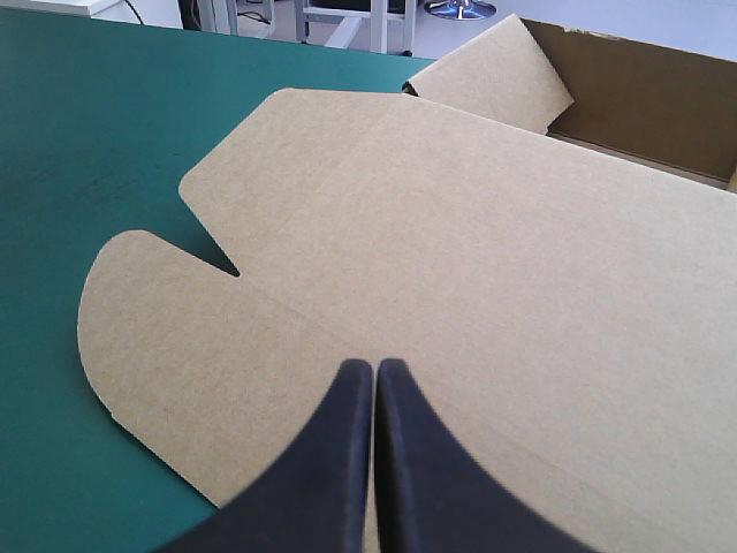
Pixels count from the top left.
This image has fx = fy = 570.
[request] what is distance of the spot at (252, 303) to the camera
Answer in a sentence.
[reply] From where the picture was taken, the spot at (252, 303) is about 34.2 cm away.
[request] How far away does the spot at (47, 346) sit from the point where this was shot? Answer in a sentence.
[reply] From the viewpoint of this photo, the spot at (47, 346) is 34.6 cm away.
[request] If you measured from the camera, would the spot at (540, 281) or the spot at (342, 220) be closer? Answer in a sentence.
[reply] The nearer to the camera, of the spot at (540, 281) and the spot at (342, 220), is the spot at (540, 281).
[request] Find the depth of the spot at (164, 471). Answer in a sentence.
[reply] The spot at (164, 471) appears at a camera distance of 28.4 cm.
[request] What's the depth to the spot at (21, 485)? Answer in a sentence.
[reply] The spot at (21, 485) appears at a camera distance of 27.7 cm.
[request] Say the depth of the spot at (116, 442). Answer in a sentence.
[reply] From where the picture was taken, the spot at (116, 442) is about 29.6 cm away.
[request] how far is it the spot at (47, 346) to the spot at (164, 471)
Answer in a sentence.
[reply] Measured point to point, the spot at (47, 346) and the spot at (164, 471) are 12.2 cm apart.
